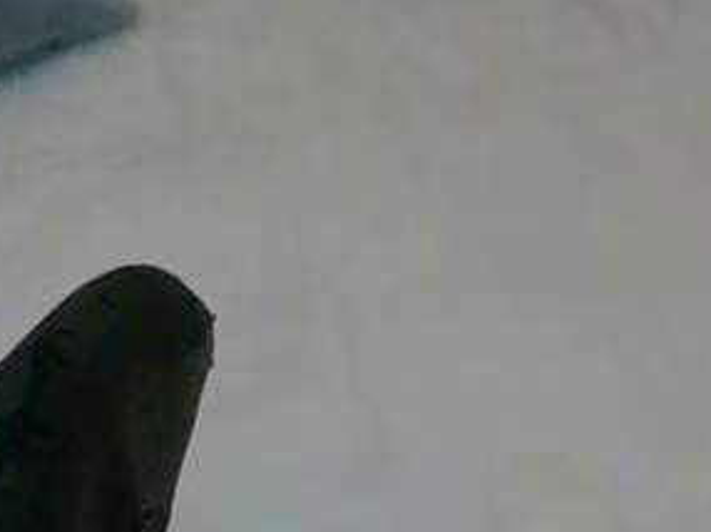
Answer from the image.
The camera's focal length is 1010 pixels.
Has pixel (x=518, y=384) got more than 72 centimetres of space between it and the camera?

nope

Which is the more distant of pixel (x=570, y=354) and pixel (x=70, y=48)?

pixel (x=70, y=48)

how far pixel (x=558, y=269) from pixel (x=570, y=354)
(Unit: centimetres) Round it.

6 centimetres

which one closer to camera, pixel (x=160, y=21) or pixel (x=389, y=336)?

pixel (x=389, y=336)

Is pixel (x=137, y=381) nearer the camera than pixel (x=558, y=269) is?

yep

